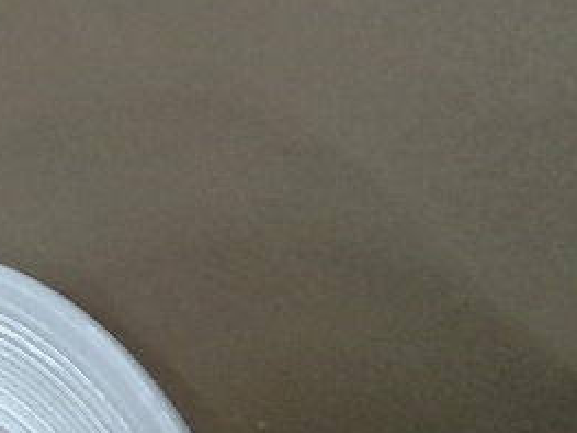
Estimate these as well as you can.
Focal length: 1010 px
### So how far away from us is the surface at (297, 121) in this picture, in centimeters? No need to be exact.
20 centimeters.

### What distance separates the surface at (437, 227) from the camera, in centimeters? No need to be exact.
18 centimeters.

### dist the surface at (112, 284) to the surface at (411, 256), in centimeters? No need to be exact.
7 centimeters.

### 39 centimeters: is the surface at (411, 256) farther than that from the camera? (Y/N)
N.

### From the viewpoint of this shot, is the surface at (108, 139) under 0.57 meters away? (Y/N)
Y.

